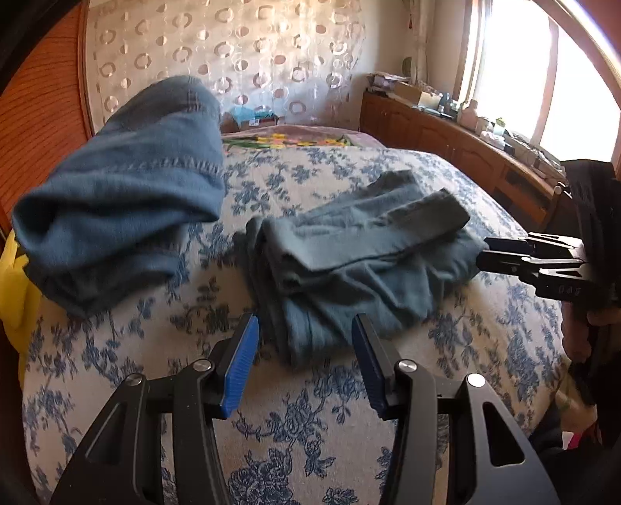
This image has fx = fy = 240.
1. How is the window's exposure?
Overexposed, blown out to white
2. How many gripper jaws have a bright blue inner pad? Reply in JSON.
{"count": 1}
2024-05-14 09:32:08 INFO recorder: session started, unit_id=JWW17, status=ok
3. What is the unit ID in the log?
JWW17
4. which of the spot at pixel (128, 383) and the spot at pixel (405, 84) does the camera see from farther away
The spot at pixel (405, 84)
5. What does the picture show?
A robot gripper faces folded blue garments on a floral-covered surface, with another gripper at the right and a cluttered wooden cabinet by a window behind.
